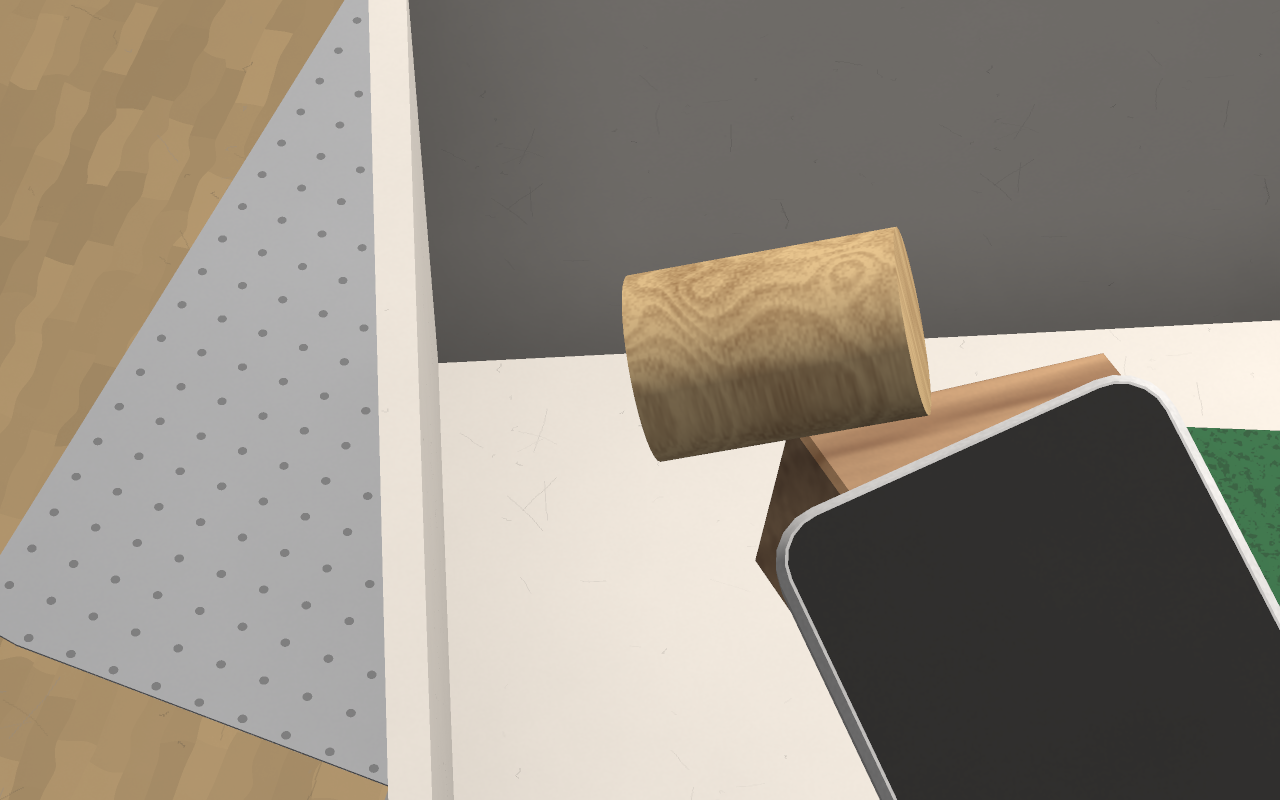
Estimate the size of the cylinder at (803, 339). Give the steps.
Physical span ≈ 4.9 cm
Opposite edges: (629, 371), (920, 319)
Span in pixels = √((920 − 629)² + (371 − 319)²) = 296 px
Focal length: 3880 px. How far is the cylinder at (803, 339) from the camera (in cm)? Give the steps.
Distance from the camera = focal length × physical span / span in pixels = 3880 × 4.9 / 296 = 64.2 cm
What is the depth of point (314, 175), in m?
0.78
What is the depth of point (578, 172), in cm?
70.1
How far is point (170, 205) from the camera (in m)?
1.54
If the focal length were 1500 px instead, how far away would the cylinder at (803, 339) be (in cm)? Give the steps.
Distance from the camera = focal length × physical span / span in pixels = 1500 × 4.9 / 296 = 24.8 cm
